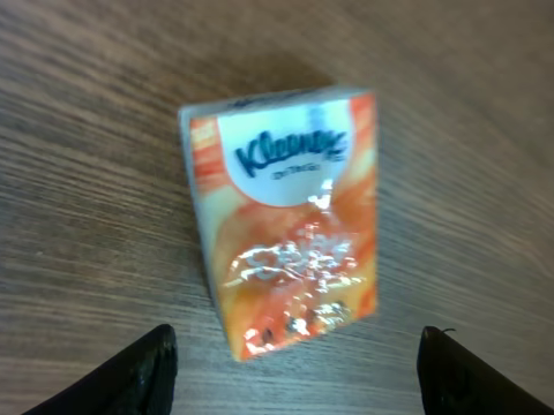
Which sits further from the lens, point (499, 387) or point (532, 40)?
point (532, 40)

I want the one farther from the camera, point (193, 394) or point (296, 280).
point (193, 394)

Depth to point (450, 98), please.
approximately 0.144 m

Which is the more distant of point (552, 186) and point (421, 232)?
point (552, 186)

